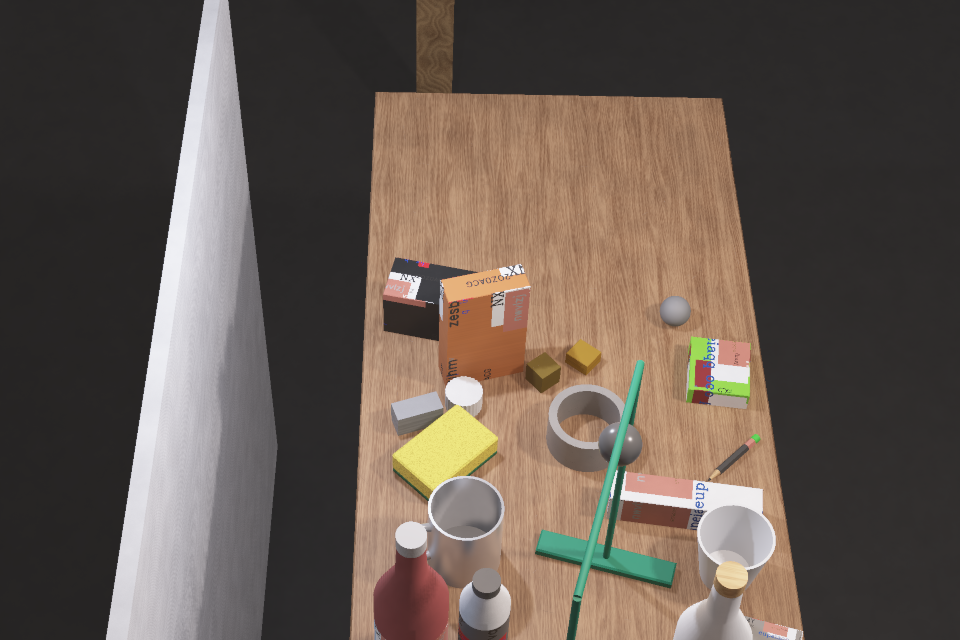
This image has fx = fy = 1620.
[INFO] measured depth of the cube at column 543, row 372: 2.0 m
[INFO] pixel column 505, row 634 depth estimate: 1.7 m
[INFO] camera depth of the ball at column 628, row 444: 1.5 m
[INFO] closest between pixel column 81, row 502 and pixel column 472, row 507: Pixel column 472, row 507
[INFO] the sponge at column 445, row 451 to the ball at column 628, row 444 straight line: 0.4 m
